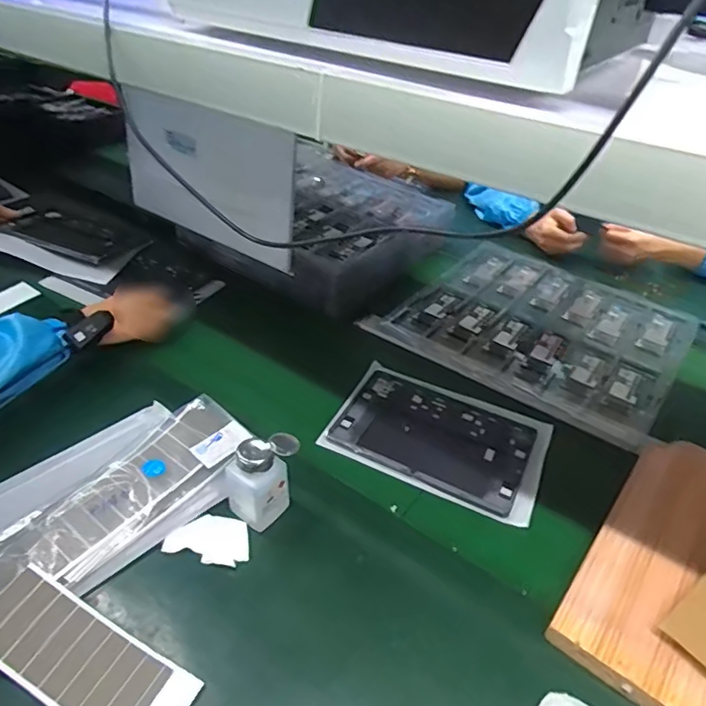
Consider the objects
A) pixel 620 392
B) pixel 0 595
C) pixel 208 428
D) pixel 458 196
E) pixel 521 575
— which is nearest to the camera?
pixel 0 595

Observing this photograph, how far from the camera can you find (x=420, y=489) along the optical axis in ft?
2.239

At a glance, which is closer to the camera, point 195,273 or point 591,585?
point 591,585

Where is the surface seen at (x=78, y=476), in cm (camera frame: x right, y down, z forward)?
(-34.1, 15.3, 66.0)

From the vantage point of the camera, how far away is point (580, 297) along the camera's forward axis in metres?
1.060

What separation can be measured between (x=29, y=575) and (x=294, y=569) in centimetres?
26.7

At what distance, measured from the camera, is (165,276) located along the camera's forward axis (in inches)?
42.41

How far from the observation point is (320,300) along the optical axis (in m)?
0.972

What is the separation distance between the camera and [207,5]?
2.120ft

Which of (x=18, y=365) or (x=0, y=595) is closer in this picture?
(x=0, y=595)

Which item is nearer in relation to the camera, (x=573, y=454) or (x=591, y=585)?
(x=591, y=585)

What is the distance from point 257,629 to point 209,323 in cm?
53.8

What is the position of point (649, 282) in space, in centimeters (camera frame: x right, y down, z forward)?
(61.7, -14.6, 114.1)

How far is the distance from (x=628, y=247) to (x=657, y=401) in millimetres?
409

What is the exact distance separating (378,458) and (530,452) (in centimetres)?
20.8

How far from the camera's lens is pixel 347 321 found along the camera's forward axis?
39.60 inches

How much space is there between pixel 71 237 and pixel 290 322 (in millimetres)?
529

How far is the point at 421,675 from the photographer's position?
19.52 inches

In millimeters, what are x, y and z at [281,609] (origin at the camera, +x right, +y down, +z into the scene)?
(-72, 259, 537)

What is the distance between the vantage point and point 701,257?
112.8cm

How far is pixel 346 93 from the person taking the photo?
0.424 m

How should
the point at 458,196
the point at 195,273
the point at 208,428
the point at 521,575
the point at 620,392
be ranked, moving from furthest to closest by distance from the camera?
the point at 458,196 > the point at 195,273 > the point at 620,392 > the point at 208,428 > the point at 521,575

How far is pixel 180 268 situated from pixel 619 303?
2.820 feet
